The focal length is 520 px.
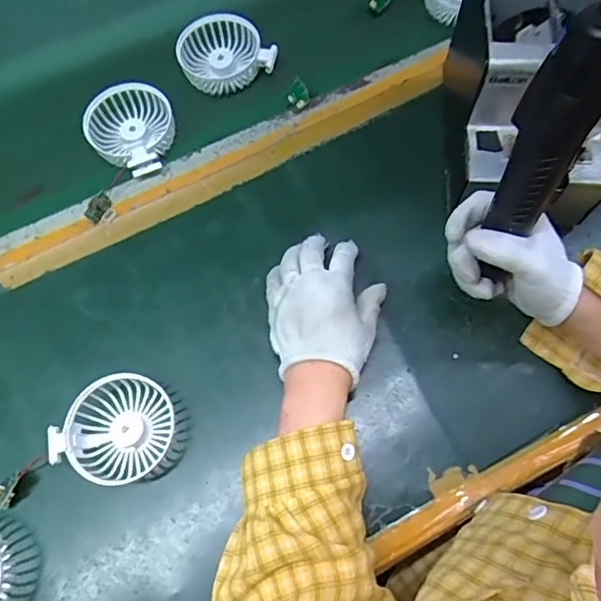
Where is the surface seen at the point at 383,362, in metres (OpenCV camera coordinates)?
(0.074, 0.055, 0.462)

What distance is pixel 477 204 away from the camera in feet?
1.309

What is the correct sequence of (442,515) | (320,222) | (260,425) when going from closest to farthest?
1. (442,515)
2. (260,425)
3. (320,222)

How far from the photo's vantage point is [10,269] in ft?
1.670

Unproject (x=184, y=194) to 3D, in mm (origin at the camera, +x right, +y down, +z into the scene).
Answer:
(-115, -105, 528)

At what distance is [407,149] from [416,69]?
4.19 inches

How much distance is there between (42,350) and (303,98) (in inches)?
14.07

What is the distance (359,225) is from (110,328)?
0.835 feet

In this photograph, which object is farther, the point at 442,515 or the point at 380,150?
the point at 380,150

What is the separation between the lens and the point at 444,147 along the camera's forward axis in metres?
0.541

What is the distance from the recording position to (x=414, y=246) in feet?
1.656

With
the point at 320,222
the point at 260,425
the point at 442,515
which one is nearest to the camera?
the point at 442,515

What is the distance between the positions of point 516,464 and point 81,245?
0.445 meters

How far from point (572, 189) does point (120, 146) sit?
0.432m

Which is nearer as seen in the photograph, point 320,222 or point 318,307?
point 318,307

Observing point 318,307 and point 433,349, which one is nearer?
point 318,307

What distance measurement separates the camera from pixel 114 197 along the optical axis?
20.84 inches

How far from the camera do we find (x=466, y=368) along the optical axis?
17.97 inches

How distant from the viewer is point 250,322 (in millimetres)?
487

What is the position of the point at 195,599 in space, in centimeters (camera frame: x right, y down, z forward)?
(-8.3, 23.6, 40.6)

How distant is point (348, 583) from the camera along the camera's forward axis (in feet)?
1.140

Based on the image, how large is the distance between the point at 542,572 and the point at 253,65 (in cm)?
51.9

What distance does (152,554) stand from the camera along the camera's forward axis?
421mm
